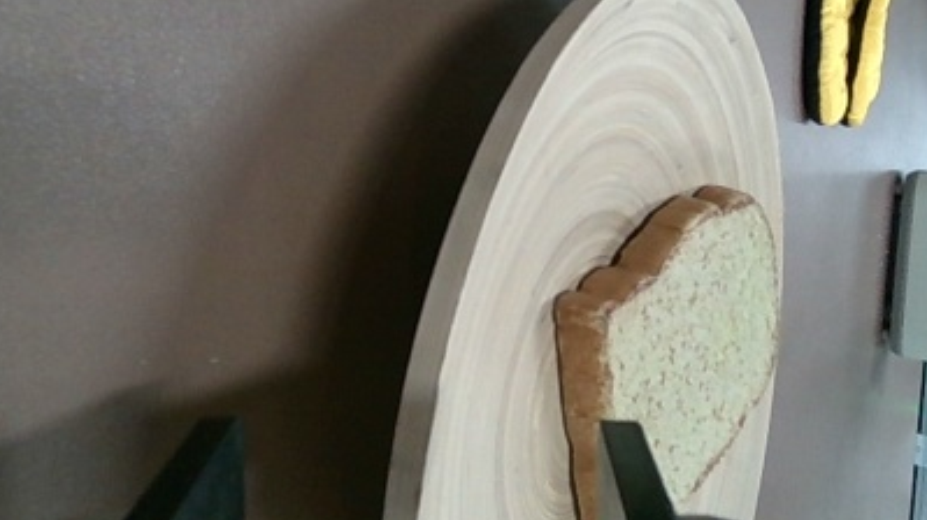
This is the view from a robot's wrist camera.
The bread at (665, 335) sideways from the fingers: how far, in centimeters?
right by 8.0
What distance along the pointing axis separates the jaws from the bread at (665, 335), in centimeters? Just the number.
16.3
